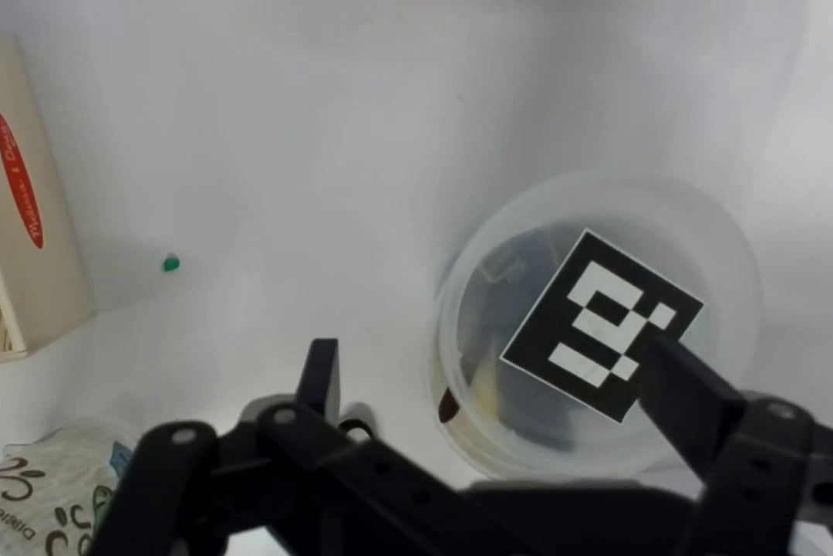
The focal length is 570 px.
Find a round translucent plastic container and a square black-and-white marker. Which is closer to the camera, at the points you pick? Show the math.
Round translucent plastic container: pixel (522, 431), depth ≈ 23.1 cm
Square black-and-white marker: pixel (608, 302), depth ≈ 20.9 cm
Compare the depths: 20.9 < 23.1
Closer to the camera: square black-and-white marker
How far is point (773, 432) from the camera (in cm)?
10.8
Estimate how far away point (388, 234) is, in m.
0.284
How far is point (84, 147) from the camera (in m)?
0.266
